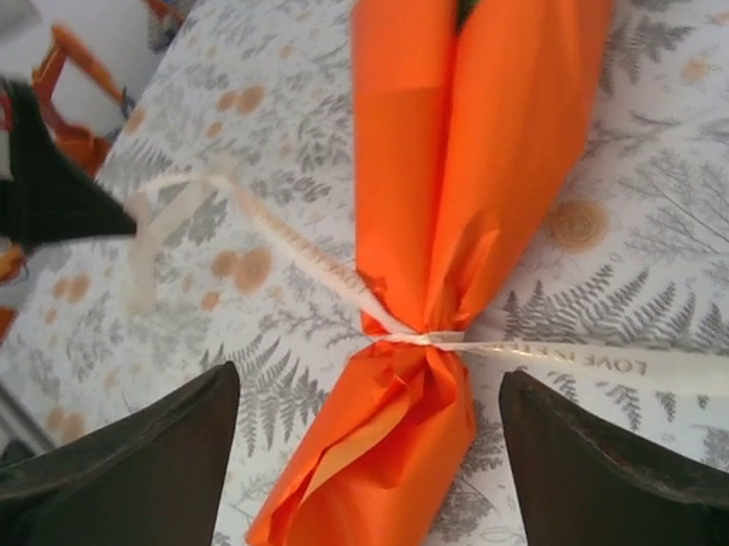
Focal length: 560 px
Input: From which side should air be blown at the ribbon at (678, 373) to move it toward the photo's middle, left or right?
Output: right
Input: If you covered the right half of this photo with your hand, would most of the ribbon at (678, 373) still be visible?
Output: no
